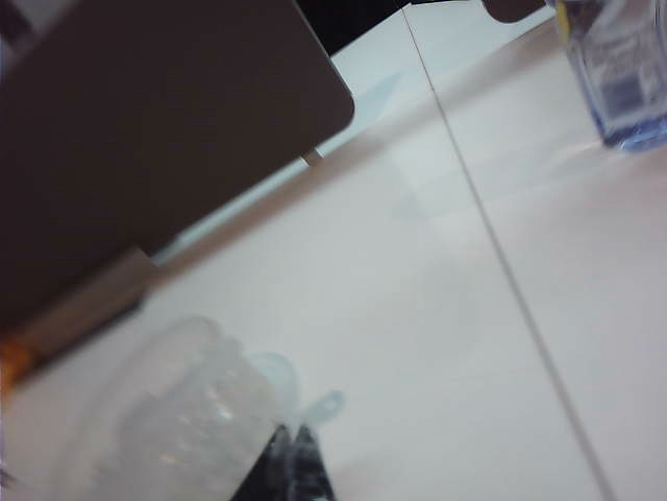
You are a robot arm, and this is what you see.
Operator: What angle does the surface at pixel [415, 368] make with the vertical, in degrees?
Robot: 90
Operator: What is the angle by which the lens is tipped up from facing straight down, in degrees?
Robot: 64
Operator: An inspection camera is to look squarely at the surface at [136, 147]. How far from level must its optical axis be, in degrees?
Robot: 0
